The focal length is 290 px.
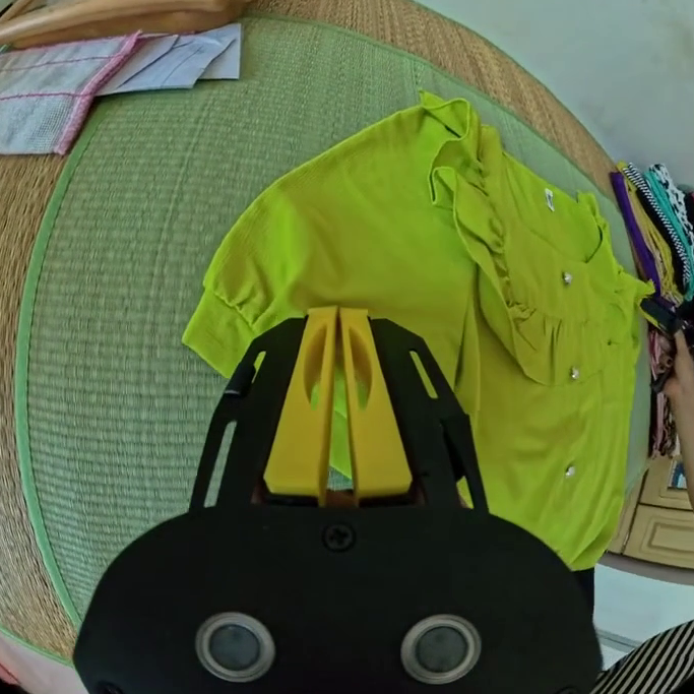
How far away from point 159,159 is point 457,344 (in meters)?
0.27

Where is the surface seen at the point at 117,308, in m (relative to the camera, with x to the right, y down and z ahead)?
(-0.140, -0.021, 0.139)

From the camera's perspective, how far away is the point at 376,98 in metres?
0.22

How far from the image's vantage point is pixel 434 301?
22.1 centimetres

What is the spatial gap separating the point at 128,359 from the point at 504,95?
600 millimetres

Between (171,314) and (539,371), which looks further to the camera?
(539,371)

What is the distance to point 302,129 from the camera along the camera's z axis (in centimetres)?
18.8

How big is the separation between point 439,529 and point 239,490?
0.04m

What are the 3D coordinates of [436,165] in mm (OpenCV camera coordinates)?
(87, -171, 230)

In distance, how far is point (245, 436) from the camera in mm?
72

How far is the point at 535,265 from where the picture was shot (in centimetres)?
27.2

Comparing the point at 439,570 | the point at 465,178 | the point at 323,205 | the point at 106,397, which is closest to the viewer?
the point at 439,570

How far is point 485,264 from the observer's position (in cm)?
23.0

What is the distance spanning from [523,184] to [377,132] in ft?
0.68

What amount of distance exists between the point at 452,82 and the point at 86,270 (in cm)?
45.3

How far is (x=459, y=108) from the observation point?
0.710 feet

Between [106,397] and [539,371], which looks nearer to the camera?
[106,397]

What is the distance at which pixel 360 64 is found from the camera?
0.21 meters

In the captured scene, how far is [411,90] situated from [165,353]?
1.151ft

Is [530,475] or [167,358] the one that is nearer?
[167,358]

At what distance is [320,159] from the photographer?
189mm

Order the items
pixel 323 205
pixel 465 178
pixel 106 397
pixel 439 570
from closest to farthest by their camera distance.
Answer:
pixel 439 570, pixel 106 397, pixel 323 205, pixel 465 178

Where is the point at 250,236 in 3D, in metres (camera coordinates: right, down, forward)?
(-0.063, -0.072, 0.172)
